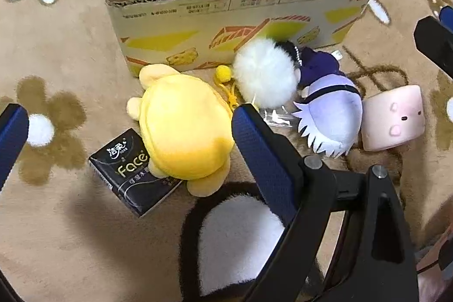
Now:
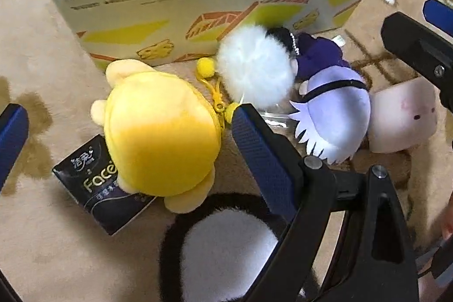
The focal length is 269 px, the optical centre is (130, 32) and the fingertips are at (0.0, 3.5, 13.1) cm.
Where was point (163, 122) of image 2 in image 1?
[189, 117]
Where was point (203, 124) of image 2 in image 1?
[221, 121]
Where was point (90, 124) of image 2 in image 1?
[122, 120]
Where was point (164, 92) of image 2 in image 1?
[191, 92]
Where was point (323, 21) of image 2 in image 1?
[323, 38]
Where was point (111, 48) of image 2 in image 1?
[146, 53]
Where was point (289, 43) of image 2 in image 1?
[293, 54]
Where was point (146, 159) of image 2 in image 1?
[175, 148]
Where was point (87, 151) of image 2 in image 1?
[121, 142]
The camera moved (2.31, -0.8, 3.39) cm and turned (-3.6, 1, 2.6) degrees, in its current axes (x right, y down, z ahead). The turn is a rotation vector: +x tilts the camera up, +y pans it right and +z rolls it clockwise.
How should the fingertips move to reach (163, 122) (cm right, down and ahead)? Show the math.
In image 1: (189, 117)
Lens distortion: small
Corrected for the turn = (189, 117) rotated by (3.6, -1, -2.6) degrees = (186, 96)
Disparity in y = 96 - 122 = -26 px
Pixels from centre = 96 - 32 = 64 px
Depth = (focal length * move down - pixels from centre * move ahead) / disparity = (269 * (-0.8) - 64 * 3.39) / (-26) = (-215.2 - 216.96) / (-26) = -432.16 / (-26) = 16.6 cm
Right of the camera ≈ 2.1 cm
Down from the camera ≈ 5.8 cm
Offset = (right, down, depth) - fingertips = (2.1, 5.8, 16.6) - (0.0, 3.5, 13.1) = (2.1, 2.3, 3.5) cm
Between the fingers? no
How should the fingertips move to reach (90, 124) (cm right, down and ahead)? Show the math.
In image 1: (122, 120)
Lens distortion: small
Corrected for the turn = (122, 120) rotated by (3.6, -1, -2.6) degrees = (121, 102)
Disparity in x = 121 - 90 = 31 px
Pixels from centre = 121 - 130 = -9 px
Depth = (focal length * move right - pixels from centre * move ahead) / disparity = (269 * 2.31 - (-9) * 3.39) / 31 = (621.39 - (-30.51)) / 31 = 651.9 / 31 = 21.0 cm
Right of the camera ≈ -3.2 cm
Down from the camera ≈ 7.6 cm
Offset = (right, down, depth) - fingertips = (-3.2, 7.6, 21.0) - (0.0, 3.5, 13.1) = (-3.2, 4.1, 7.9) cm
Between the fingers? no
